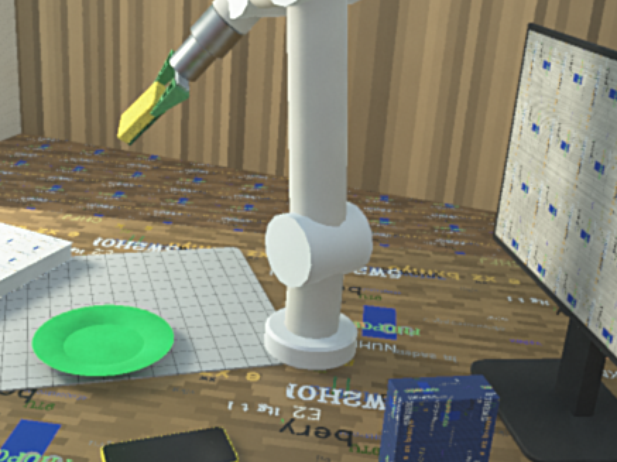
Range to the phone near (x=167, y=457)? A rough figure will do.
35 inches.

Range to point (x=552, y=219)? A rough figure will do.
42 inches.

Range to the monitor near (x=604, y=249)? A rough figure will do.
37 inches.

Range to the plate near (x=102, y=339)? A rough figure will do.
44 inches.

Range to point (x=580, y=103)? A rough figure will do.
39 inches.

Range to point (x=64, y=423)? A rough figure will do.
37 inches.

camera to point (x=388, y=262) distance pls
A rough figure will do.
57 inches.

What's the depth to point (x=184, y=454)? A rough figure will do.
35 inches.

